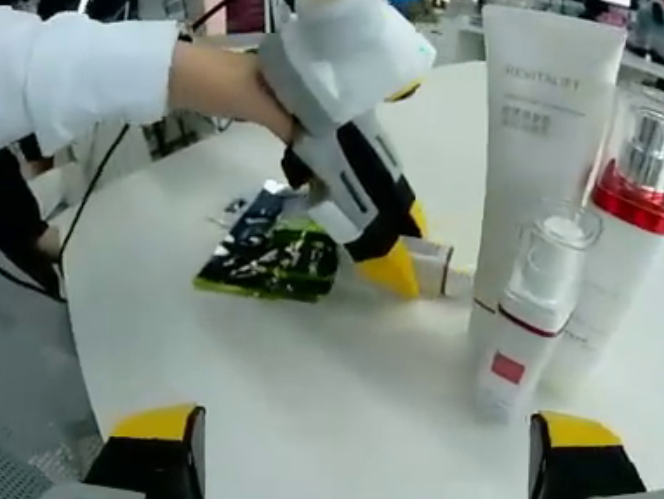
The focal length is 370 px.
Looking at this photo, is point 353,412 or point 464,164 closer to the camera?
point 353,412

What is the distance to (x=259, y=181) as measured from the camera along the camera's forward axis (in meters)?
0.433

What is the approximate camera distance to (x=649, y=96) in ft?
0.298

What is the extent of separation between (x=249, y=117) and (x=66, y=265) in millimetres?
313

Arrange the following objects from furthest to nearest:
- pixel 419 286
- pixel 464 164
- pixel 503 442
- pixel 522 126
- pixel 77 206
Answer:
1. pixel 77 206
2. pixel 464 164
3. pixel 419 286
4. pixel 503 442
5. pixel 522 126

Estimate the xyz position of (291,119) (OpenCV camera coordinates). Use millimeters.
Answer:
(-23, -70, 189)

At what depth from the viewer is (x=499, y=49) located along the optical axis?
0.414 ft

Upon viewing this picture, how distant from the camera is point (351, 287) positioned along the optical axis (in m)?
0.272

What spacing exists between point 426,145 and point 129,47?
0.395 meters

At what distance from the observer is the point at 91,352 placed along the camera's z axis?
24.1 centimetres

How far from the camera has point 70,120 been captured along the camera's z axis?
0.542 feet

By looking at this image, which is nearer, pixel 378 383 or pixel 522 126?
pixel 522 126

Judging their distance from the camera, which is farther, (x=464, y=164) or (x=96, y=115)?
(x=464, y=164)

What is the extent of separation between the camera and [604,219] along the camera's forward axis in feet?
0.378

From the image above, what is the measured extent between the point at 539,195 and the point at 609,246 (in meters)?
0.039

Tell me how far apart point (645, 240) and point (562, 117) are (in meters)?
0.060

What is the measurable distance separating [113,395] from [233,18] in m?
0.752

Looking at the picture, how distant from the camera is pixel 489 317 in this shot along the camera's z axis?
0.196 meters

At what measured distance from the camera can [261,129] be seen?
59.5cm

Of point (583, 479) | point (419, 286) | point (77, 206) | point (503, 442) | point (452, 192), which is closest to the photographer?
point (583, 479)

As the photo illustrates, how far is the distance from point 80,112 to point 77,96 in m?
0.010

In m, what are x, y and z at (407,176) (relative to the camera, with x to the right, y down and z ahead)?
(0.085, -0.083, 0.404)

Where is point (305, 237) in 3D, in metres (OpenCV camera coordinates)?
(-0.024, -0.011, 0.324)
